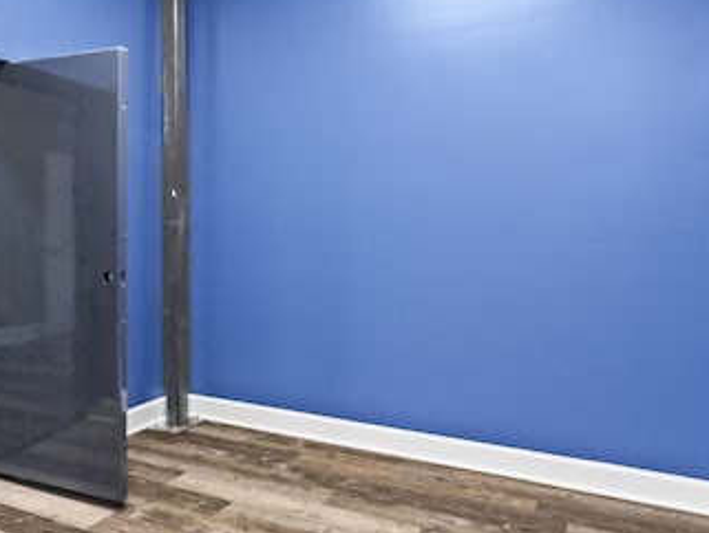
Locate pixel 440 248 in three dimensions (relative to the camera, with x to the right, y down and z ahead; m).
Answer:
(0.44, -0.11, 3.39)

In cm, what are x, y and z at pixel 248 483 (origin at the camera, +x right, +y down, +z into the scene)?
(-55, 106, 313)

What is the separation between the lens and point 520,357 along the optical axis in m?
3.30

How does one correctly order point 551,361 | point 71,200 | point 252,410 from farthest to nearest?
point 252,410, point 551,361, point 71,200

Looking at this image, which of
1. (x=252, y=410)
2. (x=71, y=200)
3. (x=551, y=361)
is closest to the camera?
(x=71, y=200)

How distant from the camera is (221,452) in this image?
138 inches

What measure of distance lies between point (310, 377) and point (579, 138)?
1994mm

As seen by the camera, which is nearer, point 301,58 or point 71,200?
point 71,200

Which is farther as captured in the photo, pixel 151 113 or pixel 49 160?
pixel 151 113

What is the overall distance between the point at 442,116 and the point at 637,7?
1004mm

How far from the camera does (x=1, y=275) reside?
2.96 meters

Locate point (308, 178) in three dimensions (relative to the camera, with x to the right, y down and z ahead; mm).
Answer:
(-293, -541, 3617)

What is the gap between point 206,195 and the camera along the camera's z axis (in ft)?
12.7

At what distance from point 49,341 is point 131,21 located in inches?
77.7

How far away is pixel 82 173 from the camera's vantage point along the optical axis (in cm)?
269

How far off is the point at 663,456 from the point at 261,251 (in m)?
2.28

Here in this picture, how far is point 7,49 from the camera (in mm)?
2717

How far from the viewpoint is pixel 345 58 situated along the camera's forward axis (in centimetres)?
345

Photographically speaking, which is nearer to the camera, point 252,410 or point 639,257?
point 639,257

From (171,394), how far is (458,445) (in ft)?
5.65

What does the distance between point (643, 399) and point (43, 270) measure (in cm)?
293

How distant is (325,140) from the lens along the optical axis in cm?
355

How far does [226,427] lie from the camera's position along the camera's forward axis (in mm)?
3899
